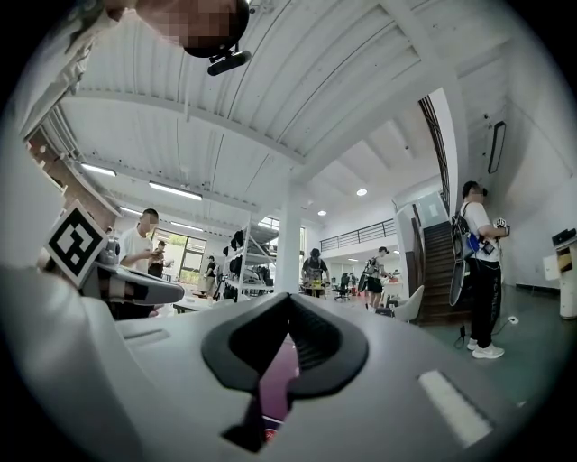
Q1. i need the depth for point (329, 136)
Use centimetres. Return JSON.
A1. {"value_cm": 146.9}

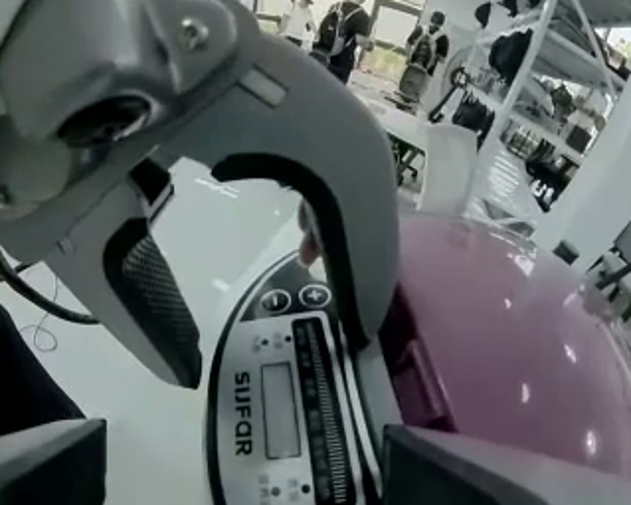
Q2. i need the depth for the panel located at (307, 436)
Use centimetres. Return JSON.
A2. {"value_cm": 10.3}

